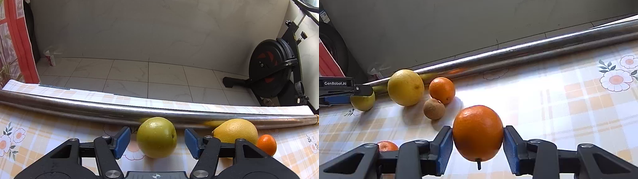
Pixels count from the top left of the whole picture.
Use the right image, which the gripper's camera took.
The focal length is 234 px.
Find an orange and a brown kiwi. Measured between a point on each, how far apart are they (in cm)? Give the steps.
Orange: pixel (478, 133), depth ≈ 12.9 cm
Brown kiwi: pixel (434, 109), depth ≈ 28.9 cm
Gap in the image plane ≈ 5.4 cm
Depth gap = 28.9 - 12.9 = 16.0 cm
Straight-line distance = √(gap in the image plane² + depth gap²) = √(5.4² + 16.0²) = 16.9 cm
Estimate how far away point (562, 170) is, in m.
0.089
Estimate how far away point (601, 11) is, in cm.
119.9
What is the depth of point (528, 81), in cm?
29.5
